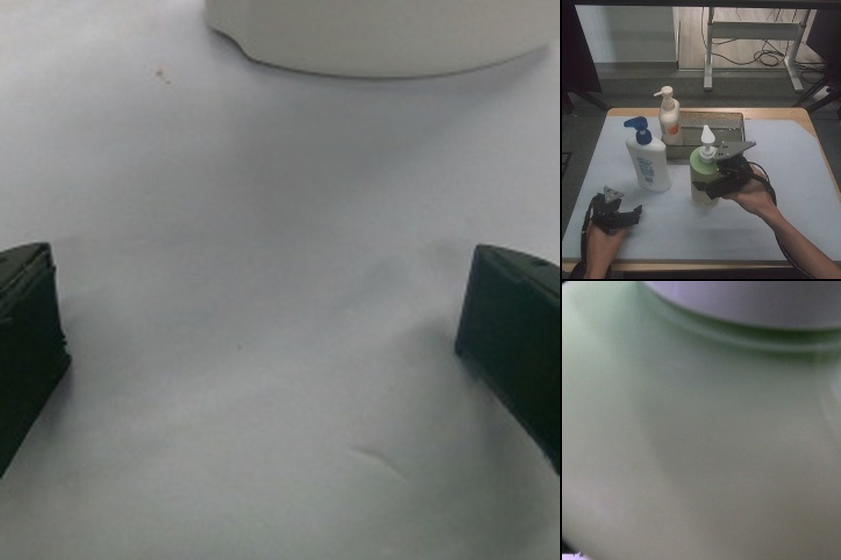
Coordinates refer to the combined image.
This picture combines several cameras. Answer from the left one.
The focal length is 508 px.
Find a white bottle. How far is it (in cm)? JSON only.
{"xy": [386, 29], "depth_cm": 13.0}
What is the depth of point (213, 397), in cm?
10.0
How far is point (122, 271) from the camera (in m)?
0.111
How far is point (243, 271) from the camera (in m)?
0.111
